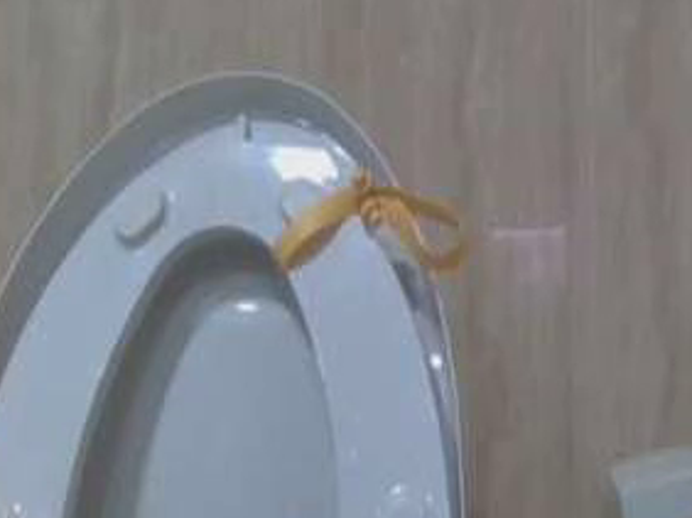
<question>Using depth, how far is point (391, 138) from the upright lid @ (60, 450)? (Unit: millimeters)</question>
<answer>Around 436 millimetres</answer>
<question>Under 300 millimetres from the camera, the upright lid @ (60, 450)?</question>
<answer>No</answer>
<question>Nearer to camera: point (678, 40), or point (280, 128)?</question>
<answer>Point (280, 128)</answer>
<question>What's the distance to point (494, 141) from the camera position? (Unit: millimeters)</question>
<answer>Around 885 millimetres</answer>
